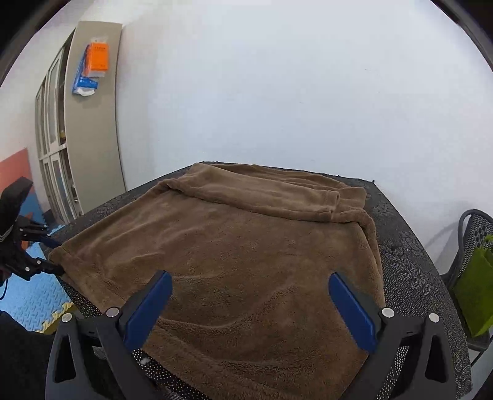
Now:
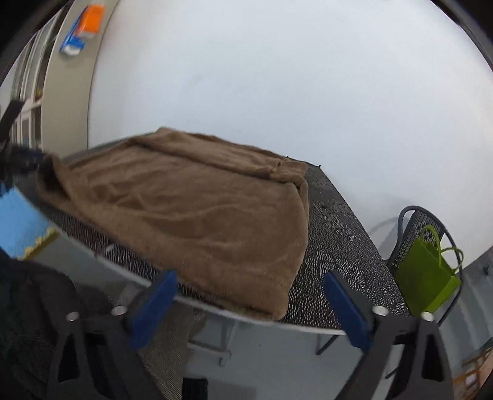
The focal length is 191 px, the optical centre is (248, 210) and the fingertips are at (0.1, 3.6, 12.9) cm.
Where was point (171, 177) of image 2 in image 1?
[211, 240]
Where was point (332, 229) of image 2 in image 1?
[406, 284]
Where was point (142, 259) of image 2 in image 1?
[186, 383]
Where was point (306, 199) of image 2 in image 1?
[376, 246]
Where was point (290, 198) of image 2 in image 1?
[359, 252]
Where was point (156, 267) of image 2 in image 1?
[204, 393]
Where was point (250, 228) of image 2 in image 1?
[319, 320]
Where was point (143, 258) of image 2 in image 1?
[187, 382]
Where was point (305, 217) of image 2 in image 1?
[379, 278]
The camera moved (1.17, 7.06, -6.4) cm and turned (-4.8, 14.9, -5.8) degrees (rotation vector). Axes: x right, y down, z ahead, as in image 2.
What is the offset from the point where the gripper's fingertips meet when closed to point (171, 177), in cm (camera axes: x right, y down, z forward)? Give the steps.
Same point in image 1: (211, 240)
Lens distortion: too large to triangulate
Depth by eye ≈ 30.7 cm
Right of the camera ≈ -13.4 cm
Down from the camera ≈ -5.9 cm
Offset = (right, down, depth) - fingertips = (-13.4, -5.9, 30.7) - (0.1, 3.6, 12.9) = (-13.5, -9.5, 17.8) cm
Is that point where the fingertips would close? no
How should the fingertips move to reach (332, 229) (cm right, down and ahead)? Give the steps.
Same point in image 1: (406, 284)
Lens distortion: too large to triangulate
Depth by eye ≈ 29.9 cm
Right of the camera ≈ 14.2 cm
Down from the camera ≈ 3.2 cm
Offset = (right, down, depth) - fingertips = (14.2, 3.2, 29.9) - (0.1, 3.6, 12.9) = (14.1, -0.4, 17.0) cm
Is that point where the fingertips would close? no
